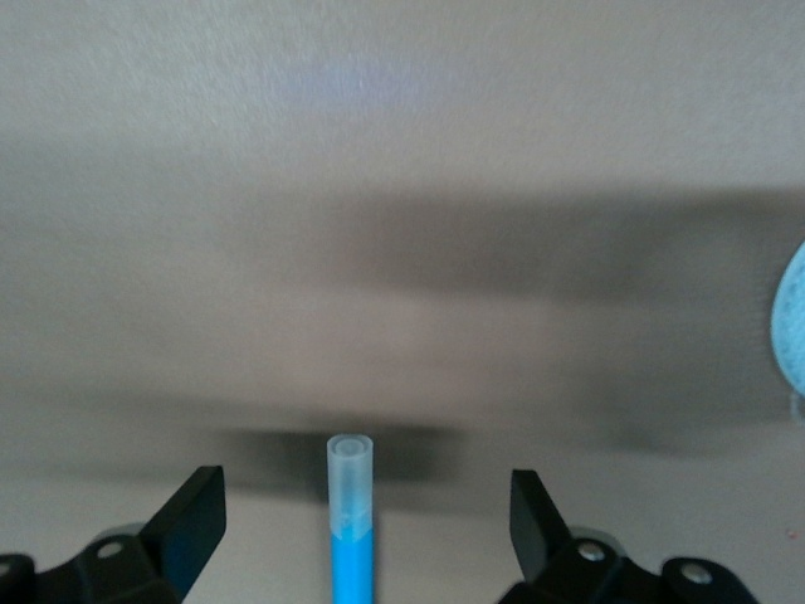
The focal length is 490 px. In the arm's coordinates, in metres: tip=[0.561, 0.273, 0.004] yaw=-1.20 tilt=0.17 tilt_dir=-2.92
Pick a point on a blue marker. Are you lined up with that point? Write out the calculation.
Blue marker: at (350, 535)
Where the gripper would land: (374, 472)
Gap right in the image ≈ -0.009 m
Gap up in the image ≈ -0.022 m
Image right, in the arm's axes = (cos(yaw), sin(yaw)) = (cos(-1.20), sin(-1.20)) = (0.362, -0.932)
Image up, in the arm's axes = (-sin(yaw), cos(yaw)) = (0.932, 0.362)
Move = gap right * image right + gap up * image up = -0.009 * (0.362, -0.932) + (-0.022) * (0.932, 0.362) = (-0.024, 0.000) m
Target = tip + move = (0.561, 0.273) + (-0.024, 0.000) = (0.537, 0.273) m
Length of the move = sqrt((-0.024)^2 + 0.000^2) = 0.024 m
Lined up (within 0.02 m)? 0.024 >= 0.02, so no
